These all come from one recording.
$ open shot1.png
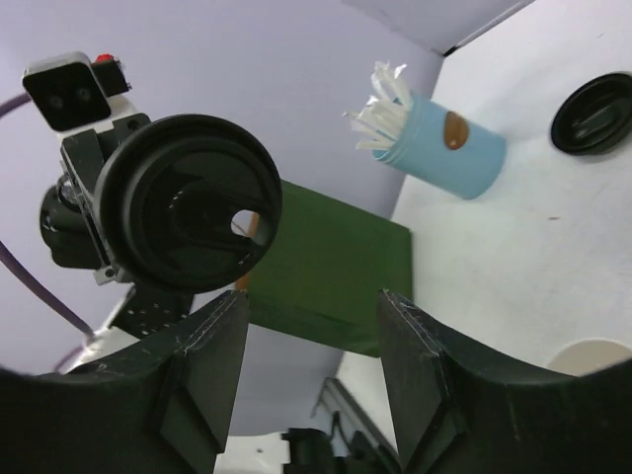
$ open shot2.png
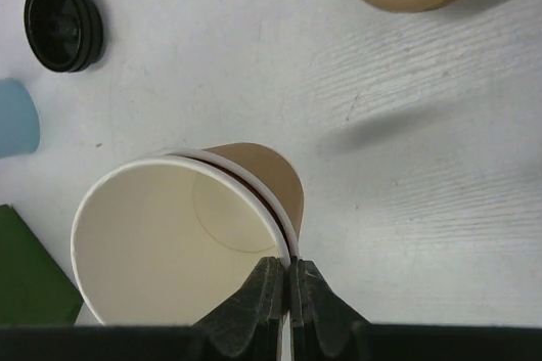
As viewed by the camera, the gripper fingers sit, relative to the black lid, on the right.
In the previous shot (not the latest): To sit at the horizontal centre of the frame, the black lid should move left.
